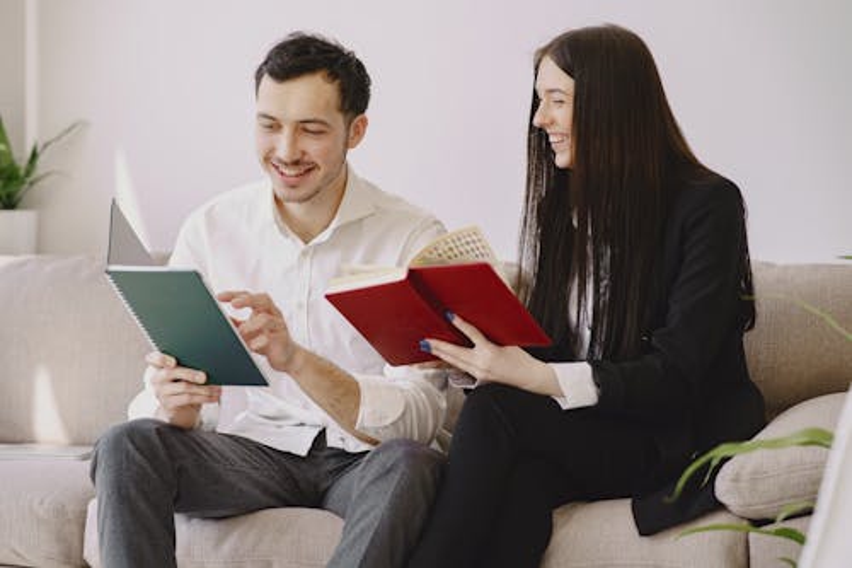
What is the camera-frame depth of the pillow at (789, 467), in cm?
203.5
